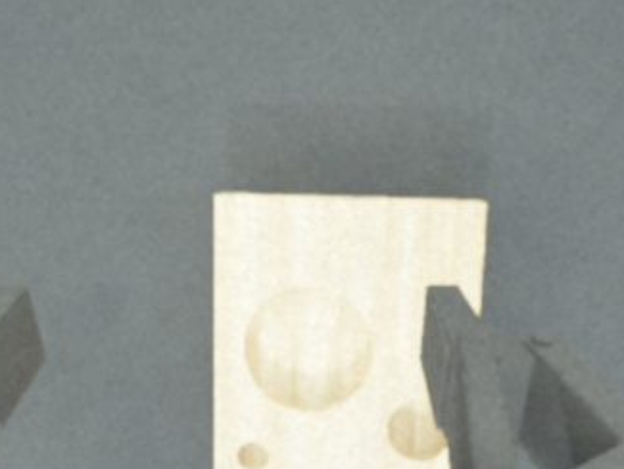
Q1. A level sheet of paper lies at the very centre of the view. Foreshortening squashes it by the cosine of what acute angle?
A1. Roughly 7°

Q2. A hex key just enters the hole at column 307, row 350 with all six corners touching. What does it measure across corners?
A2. Roughly 5cm

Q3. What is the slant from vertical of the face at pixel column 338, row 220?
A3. Roughly 90°

